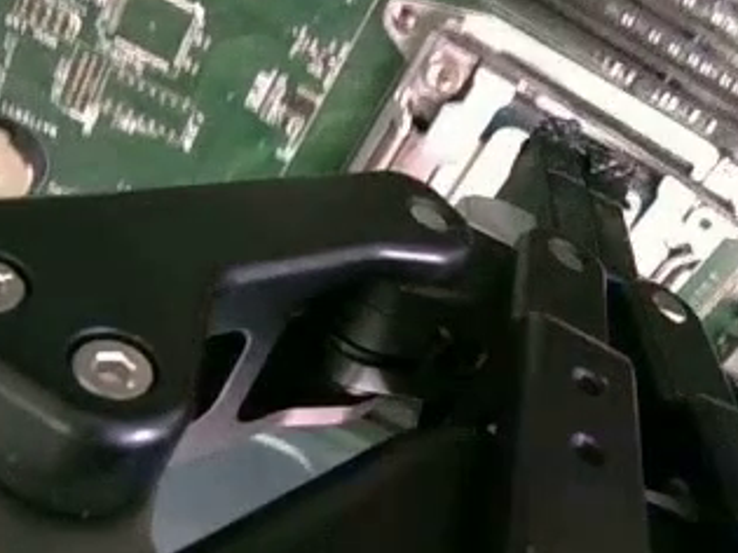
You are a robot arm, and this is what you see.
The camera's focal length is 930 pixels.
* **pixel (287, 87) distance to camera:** 20.9 cm
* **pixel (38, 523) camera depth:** 7.3 cm
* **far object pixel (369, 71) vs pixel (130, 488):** pixel (369, 71)
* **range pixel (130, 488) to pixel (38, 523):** 0.7 cm
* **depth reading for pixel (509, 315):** 10.5 cm
